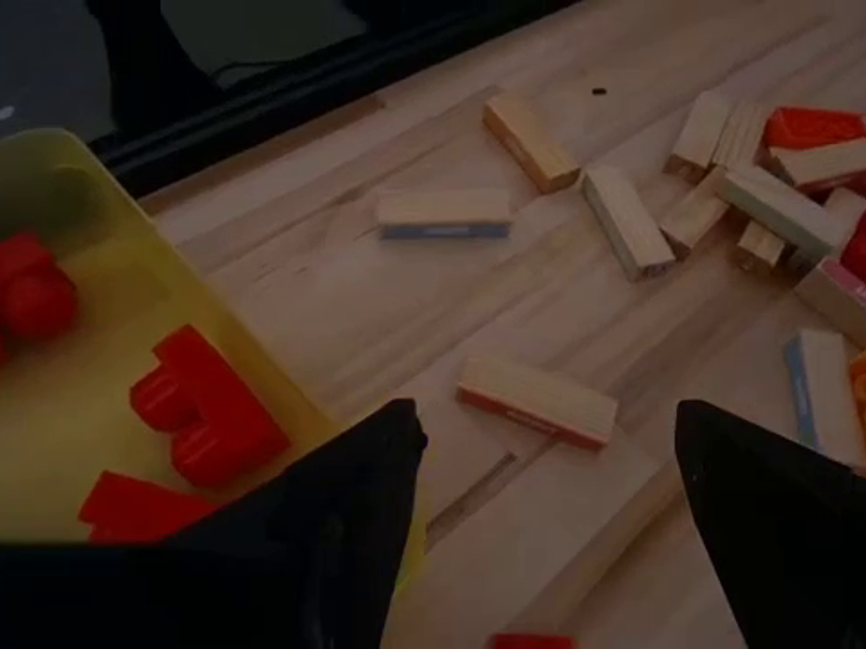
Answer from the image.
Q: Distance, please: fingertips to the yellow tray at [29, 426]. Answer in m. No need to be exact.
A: ~0.26 meters.
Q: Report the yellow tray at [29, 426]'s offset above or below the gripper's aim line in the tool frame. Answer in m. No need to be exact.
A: Down: 0.07 meters.
